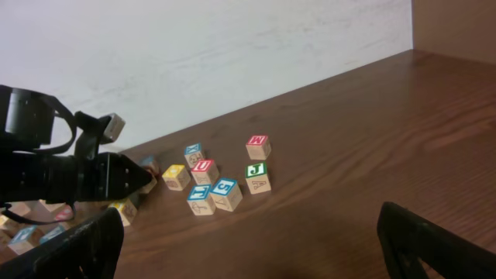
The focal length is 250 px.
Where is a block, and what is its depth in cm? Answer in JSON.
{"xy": [226, 194], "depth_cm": 32.6}
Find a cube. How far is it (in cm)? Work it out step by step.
Position in the image: (257, 177)
Edge pixels: (254, 164), (260, 192)
Span in pixels = √((260 - 254)² + (192 - 164)²) = 29 px
Real span ≈ 4.0 cm
Distance = focal length · real span / span in pixels = 250 · 4.0 / 29 = 34.5 cm
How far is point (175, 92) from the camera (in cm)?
58.0
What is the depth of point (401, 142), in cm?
35.8
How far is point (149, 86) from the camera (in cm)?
56.2
